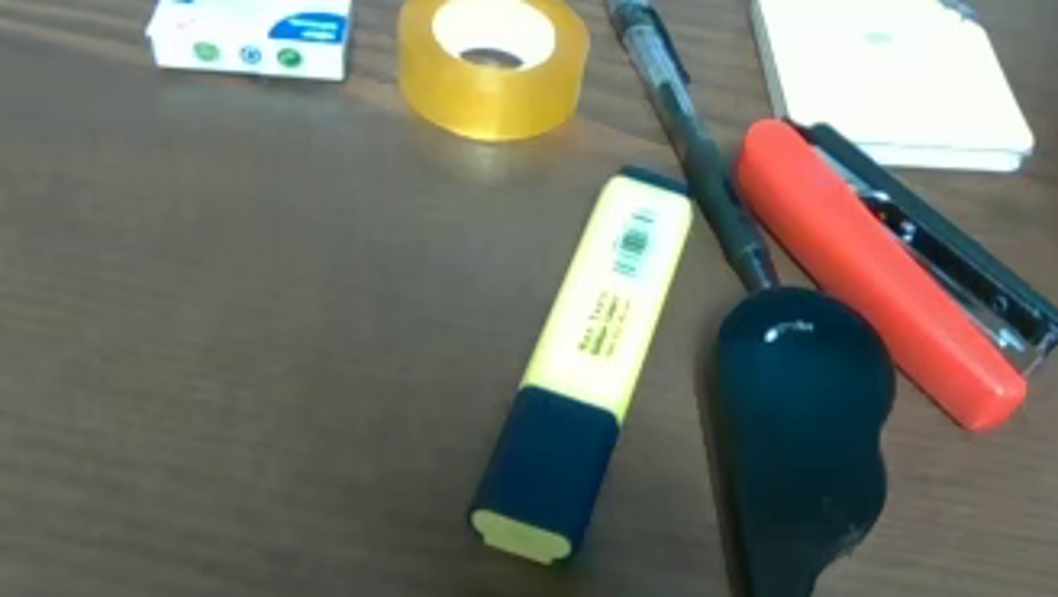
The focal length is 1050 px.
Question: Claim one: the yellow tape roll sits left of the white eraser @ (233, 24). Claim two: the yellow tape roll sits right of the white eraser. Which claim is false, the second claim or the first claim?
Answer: the first claim

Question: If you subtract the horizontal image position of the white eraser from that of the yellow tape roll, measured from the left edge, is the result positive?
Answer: yes

